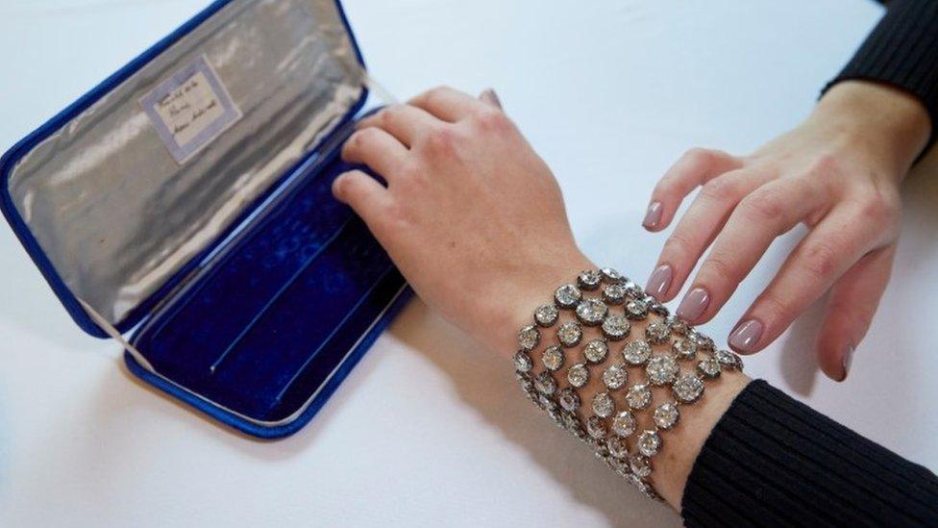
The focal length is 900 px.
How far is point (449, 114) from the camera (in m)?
0.411
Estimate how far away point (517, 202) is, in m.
0.373
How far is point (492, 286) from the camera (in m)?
0.352
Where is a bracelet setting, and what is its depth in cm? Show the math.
Position in the image: (615, 369)
Edges: (544, 304), (675, 427)
Size in pixels = √((675 - 544)² + (427 - 304)²) = 180 px
Actual size ≈ 6.3 cm
Distance from the camera = focal length · actual size / size in pixels = 900 · 6.3 / 180 = 31.5 cm
